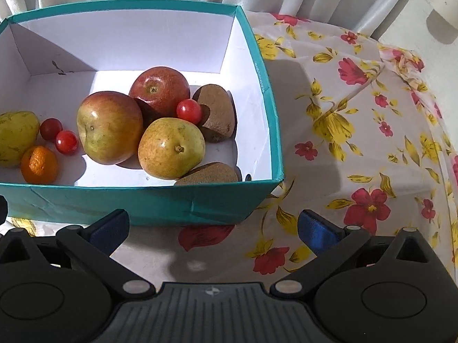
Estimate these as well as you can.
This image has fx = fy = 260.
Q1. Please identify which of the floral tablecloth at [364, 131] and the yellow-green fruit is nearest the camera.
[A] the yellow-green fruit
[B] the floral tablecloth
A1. A

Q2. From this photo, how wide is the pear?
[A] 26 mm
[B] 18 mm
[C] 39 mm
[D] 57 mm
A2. D

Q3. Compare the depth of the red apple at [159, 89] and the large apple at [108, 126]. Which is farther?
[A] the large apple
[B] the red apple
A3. B

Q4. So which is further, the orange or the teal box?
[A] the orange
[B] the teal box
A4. A

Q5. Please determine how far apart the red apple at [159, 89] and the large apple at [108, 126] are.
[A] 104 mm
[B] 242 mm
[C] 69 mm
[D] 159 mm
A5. C

